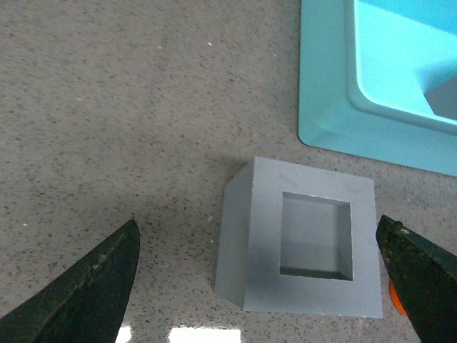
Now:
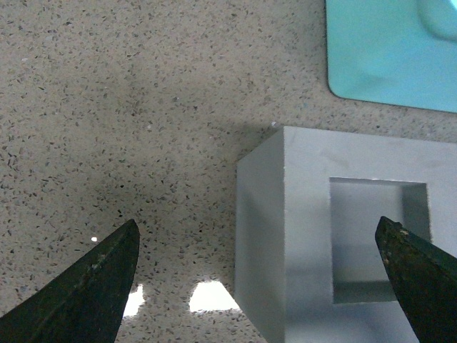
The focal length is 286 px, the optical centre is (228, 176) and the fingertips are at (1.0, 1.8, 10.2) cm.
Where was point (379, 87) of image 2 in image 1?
[336, 143]
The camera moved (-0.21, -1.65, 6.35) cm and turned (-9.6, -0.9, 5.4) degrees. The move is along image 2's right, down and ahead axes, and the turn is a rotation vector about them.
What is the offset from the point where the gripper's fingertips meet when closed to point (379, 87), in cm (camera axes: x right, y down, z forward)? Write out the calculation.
In image 1: (336, 143)
Lens distortion: small
Corrected for the turn = (336, 143) rotated by (9.6, 0.9, -5.4) degrees = (339, 82)
Shift in x = 339 - 379 = -40 px
Pixels from centre = 339 - 228 = 111 px
Depth = (focal length · move right - pixels from centre · move ahead) / shift = (286 · (-0.21) - 111 · 6.35) / (-40) = (-60.06 - 704.85) / (-40) = -764.91 / (-40) = 19.1 cm
Right of the camera = (x - centre x) · depth / focal length = (379 - 228) · 19.1 / 286 = 10.1 cm
Down from the camera = (y - centre y) · depth / focal length = (87 - 176) · 19.1 / 286 = -5.9 cm
From the fingertips = (right, down, depth) - fingertips = (10.1, -5.9, 19.1) - (1.0, 1.8, 10.2) = (9.1, -7.7, 8.9) cm
Would the fingertips close on that exact spot? no
